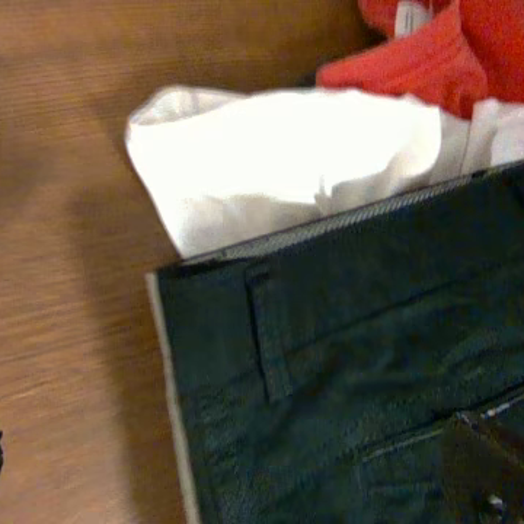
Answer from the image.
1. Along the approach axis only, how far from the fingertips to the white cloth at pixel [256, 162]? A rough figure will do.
0.14m
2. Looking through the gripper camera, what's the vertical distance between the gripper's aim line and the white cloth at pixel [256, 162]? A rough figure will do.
up by 0.02m
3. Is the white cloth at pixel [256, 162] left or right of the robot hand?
right
